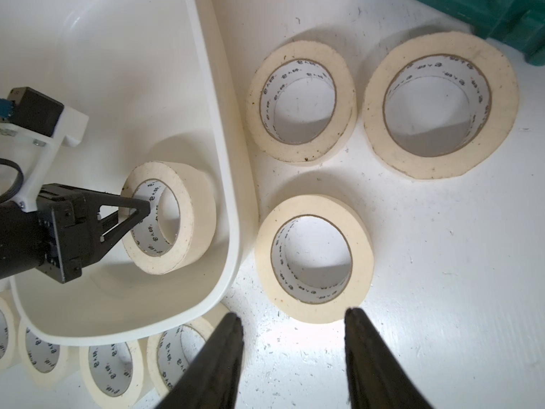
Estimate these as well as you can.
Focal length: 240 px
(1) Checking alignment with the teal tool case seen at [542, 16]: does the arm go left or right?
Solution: Right
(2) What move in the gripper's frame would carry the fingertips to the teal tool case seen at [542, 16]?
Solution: 18.2 cm to the right, 11.6 cm up, 14.6 cm forward
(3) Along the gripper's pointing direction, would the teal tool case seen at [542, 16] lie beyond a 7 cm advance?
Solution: Yes
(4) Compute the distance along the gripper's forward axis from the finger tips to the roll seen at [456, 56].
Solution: 16.2 cm
